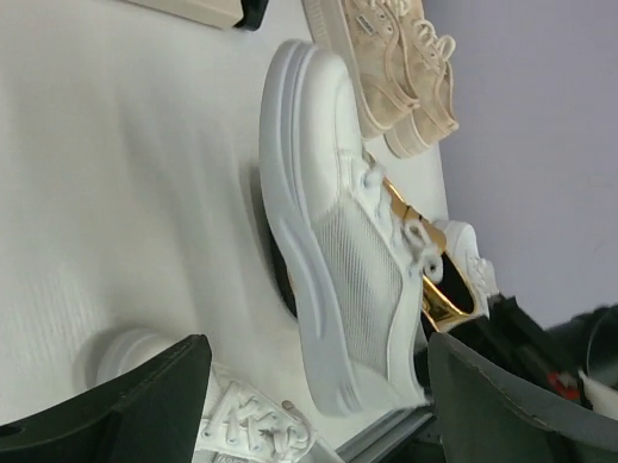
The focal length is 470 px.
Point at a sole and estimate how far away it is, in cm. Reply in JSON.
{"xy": [328, 365], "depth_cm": 29.8}
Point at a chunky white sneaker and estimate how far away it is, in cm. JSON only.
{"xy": [357, 261], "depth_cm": 26.3}
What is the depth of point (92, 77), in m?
0.33
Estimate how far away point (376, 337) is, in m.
0.28
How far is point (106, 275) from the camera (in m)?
0.33
